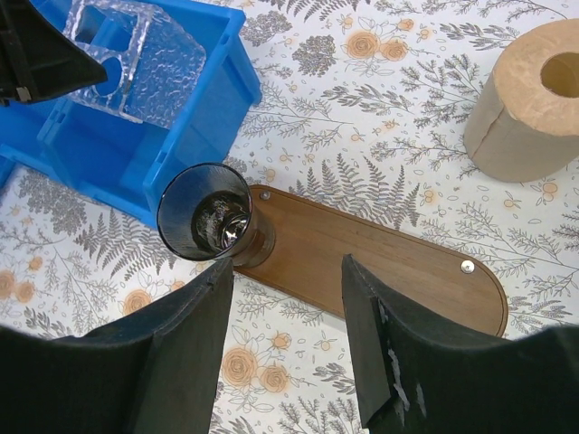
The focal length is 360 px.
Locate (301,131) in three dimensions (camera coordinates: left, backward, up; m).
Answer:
(-0.014, -0.435, 0.109)

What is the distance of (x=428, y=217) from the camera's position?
37.7 cm

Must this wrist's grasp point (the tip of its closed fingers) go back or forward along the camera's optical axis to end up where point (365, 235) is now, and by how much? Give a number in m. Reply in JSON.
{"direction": "forward", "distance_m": 0.211}

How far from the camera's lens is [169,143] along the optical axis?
1.107 ft

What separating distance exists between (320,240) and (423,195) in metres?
0.123

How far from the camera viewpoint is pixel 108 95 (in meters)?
0.321

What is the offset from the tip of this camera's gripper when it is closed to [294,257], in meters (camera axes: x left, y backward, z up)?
(-0.006, -0.223, -0.019)

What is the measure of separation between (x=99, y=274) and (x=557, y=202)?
528 mm

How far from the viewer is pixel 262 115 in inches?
17.83

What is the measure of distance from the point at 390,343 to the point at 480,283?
0.963ft

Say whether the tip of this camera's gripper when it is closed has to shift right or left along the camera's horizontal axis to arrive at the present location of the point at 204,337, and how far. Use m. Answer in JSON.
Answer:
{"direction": "left", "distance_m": 0.023}

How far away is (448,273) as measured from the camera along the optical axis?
33.4 cm

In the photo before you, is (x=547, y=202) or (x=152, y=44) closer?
(x=152, y=44)

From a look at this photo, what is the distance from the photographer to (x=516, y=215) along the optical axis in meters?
0.358

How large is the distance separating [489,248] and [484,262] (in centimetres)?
1.6

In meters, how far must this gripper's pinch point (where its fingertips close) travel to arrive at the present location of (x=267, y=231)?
0.203

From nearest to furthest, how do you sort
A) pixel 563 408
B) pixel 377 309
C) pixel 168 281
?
1. pixel 563 408
2. pixel 377 309
3. pixel 168 281

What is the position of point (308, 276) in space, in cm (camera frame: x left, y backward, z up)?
(-2.0, -36.4, -5.6)

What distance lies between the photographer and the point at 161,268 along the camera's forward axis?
1.424 feet

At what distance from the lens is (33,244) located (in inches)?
19.17

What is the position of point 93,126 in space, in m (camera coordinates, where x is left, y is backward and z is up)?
(0.228, -0.410, 0.110)

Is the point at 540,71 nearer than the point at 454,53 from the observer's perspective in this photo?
Yes

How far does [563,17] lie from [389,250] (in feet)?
1.096

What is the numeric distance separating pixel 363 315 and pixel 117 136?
0.437 m

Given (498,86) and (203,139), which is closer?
(498,86)

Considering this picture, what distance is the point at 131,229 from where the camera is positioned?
0.457m

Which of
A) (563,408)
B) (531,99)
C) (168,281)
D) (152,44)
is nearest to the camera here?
(563,408)
